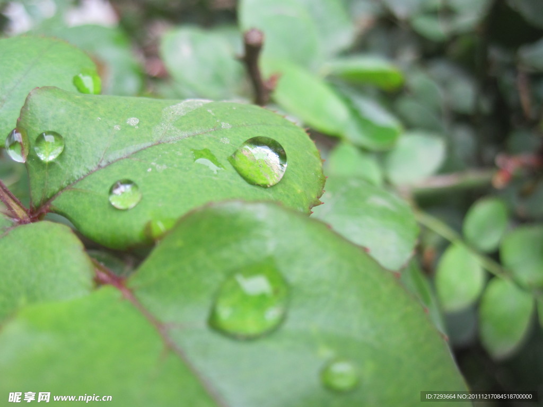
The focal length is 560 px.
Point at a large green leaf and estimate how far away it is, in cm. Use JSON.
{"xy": [156, 159], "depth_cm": 6.0}
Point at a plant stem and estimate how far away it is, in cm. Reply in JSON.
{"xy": [254, 68], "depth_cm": 10.0}
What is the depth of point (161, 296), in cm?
5.3
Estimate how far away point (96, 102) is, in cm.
6.3
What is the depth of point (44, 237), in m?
0.06
